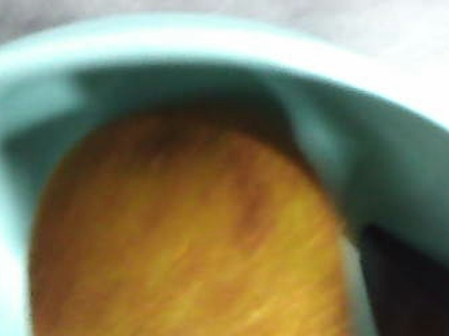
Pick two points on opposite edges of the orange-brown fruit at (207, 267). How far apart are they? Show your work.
Physical size: about 5.1 cm
Edges: (30, 267), (343, 267)
Apparent size = 343 - 30 = 313 px
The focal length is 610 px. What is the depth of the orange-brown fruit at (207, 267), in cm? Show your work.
Depth = focal length * physical size / apparent size = 610 * 5.1 / 313 = 9.9 cm
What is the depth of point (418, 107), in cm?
13.2
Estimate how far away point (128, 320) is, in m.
0.091
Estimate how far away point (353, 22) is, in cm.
13.0
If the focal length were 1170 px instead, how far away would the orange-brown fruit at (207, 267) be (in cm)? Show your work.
Depth = focal length * physical size / apparent size = 1170 * 5.1 / 313 = 19.1 cm
